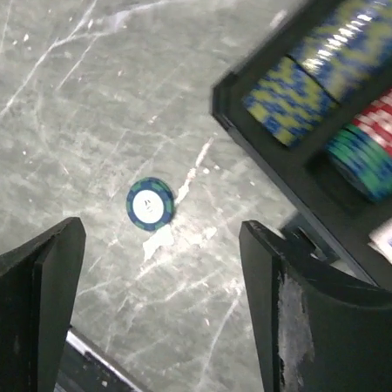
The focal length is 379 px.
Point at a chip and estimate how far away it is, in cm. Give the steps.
Position in the image: (151, 204)
Opposite edges: (136, 182), (163, 226)
Size in the image = sqrt((163 - 136)^2 + (226 - 182)^2) = 52 px
True size: about 4.1 cm
Depth = focal length * true size / size in the image = 379 * 4.1 / 52 = 29.9 cm
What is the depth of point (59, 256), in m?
0.119
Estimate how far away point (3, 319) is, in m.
0.082
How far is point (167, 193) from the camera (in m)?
0.295
